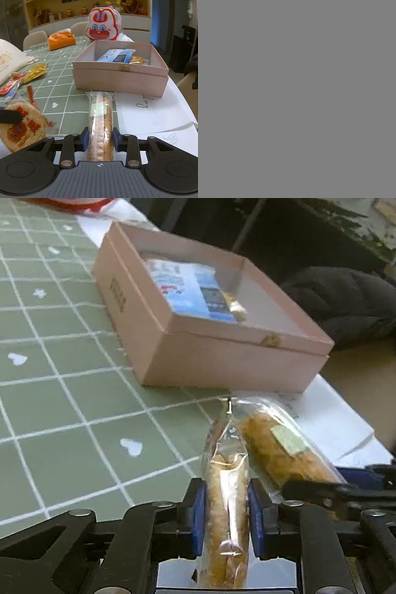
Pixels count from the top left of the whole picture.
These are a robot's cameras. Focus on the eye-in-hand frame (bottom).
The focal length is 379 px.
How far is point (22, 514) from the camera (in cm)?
16.8
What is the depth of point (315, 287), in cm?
75.8
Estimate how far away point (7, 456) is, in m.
0.186
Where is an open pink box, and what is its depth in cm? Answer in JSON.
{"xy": [221, 346], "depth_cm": 30.1}
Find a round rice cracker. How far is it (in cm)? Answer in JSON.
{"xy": [221, 466], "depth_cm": 14.7}
